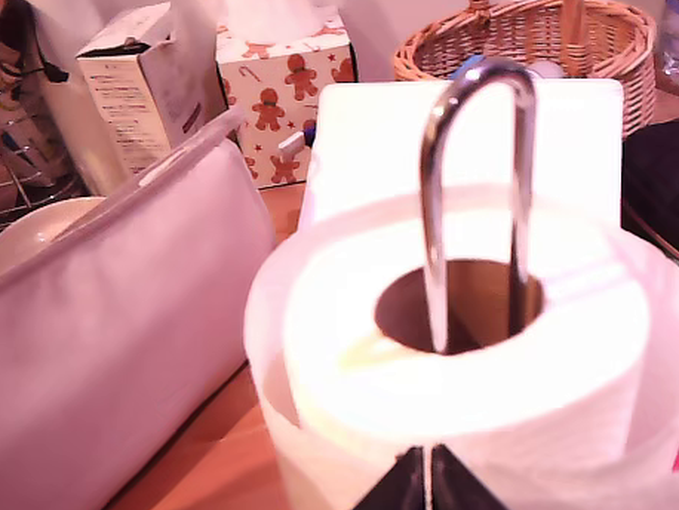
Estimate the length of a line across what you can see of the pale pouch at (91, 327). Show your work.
True size ≈ 12.9 cm
Edge pixels: (23, 262), (186, 419)
Size in pixels = √((186 − 23)² + (419 − 262)²) = 226 px
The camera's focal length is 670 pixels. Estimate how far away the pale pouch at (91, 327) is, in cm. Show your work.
Depth = focal length × true size ÷ size in pixels = 670 × 12.9 ÷ 226 = 38.2 cm
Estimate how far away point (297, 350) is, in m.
0.169
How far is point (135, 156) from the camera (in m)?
0.577
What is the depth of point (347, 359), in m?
0.164
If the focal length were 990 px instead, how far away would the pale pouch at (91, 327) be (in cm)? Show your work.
Depth = focal length × true size ÷ size in pixels = 990 × 12.9 ÷ 226 = 56.5 cm
